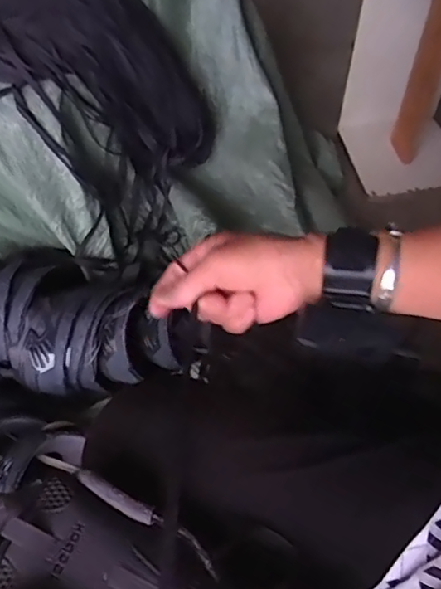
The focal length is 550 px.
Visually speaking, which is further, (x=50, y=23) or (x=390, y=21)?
(x=390, y=21)

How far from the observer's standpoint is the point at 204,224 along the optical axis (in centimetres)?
91.1

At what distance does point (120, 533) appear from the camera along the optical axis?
29.6 centimetres

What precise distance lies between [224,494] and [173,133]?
71.7 centimetres

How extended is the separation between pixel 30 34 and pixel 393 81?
682mm

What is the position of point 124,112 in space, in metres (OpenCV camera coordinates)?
(-0.145, -0.268, 0.863)

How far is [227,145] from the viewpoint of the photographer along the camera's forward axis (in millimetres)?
1043

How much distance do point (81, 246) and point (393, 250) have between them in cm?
58.9

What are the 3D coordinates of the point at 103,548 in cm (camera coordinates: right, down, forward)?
(-6.3, 13.7, 28.6)

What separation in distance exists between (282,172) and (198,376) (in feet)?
1.328

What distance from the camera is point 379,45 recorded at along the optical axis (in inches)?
42.03

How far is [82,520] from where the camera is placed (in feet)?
0.963

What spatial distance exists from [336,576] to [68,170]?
2.194 feet

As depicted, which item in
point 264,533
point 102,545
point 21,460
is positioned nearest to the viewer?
point 102,545

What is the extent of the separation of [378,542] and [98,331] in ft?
1.660

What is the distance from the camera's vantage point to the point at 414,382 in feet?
2.543

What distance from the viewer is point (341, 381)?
0.797 meters

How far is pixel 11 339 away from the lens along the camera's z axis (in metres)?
0.751

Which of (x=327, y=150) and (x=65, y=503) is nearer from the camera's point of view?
(x=65, y=503)

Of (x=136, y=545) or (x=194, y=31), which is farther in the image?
(x=194, y=31)

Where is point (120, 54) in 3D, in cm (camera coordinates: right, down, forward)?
(-14.3, -33.7, 82.9)

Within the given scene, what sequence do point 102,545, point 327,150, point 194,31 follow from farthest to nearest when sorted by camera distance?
point 327,150 → point 194,31 → point 102,545

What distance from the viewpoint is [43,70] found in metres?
0.771
